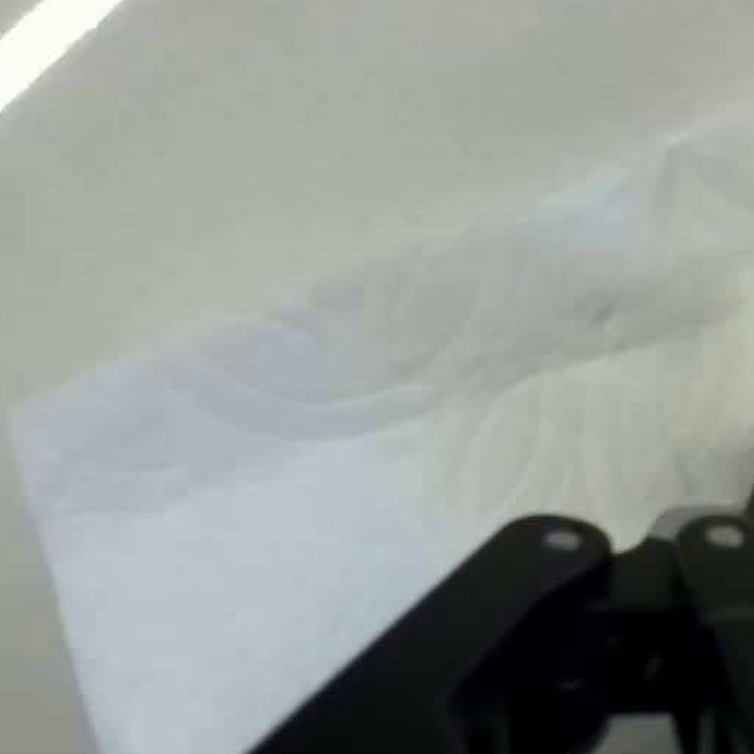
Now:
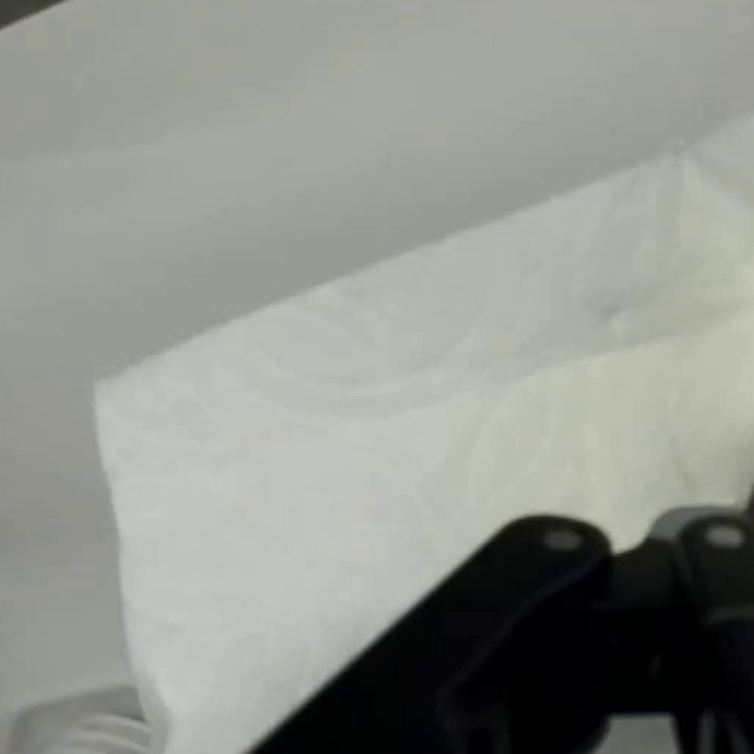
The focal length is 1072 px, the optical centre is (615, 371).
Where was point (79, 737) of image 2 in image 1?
out of view
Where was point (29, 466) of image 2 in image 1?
out of view
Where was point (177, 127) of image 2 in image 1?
[194, 84]
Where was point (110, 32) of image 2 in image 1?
out of view
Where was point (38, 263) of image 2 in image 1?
out of view
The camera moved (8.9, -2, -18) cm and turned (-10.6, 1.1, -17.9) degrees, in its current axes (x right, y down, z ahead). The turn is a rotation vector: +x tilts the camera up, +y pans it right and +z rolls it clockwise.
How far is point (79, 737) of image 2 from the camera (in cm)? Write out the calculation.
Same point in image 1: out of view, so can't triangulate
Estimated depth ≈ 37.5 cm
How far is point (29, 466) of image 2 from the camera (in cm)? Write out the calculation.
Same point in image 1: out of view, so can't triangulate
Estimated depth ≈ 38.7 cm
